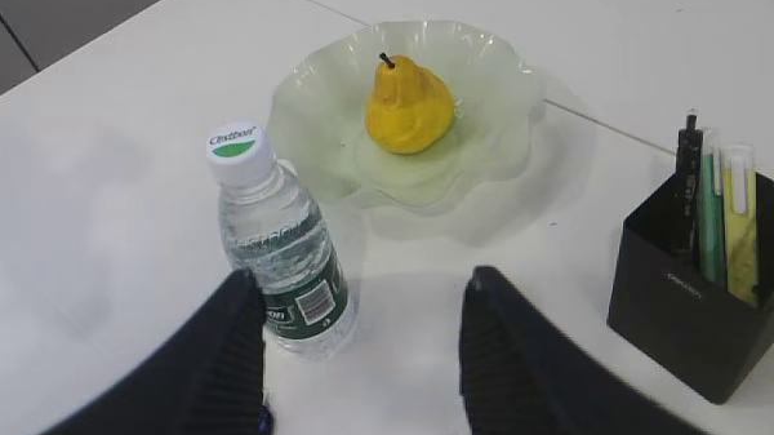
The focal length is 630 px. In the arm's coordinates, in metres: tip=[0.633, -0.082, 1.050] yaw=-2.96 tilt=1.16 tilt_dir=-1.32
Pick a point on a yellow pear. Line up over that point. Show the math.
Yellow pear: at (410, 103)
Going straight down, the gripper lands: below the image
Error right in the image ≈ 0.009 m
Error up in the image ≈ 0.293 m
Image right, in the arm's axes = (cos(yaw), sin(yaw)) = (cos(-2.96), sin(-2.96)) = (-0.984, -0.181)
Image up, in the arm's axes = (-sin(yaw), cos(yaw)) = (0.181, -0.984)
Move = error right · image right + error up · image up = 0.009 · (-0.984, -0.181) + 0.293 · (0.181, -0.984) = (0.044, -0.290) m
Target = tip + move = (0.633, -0.082) + (0.044, -0.290) = (0.677, -0.372) m
Distance to move = √(0.044² + (-0.290)²) = 0.293 m
Lined up to begin with (within 0.02 m)? 0.293 ≥ 0.02, so no
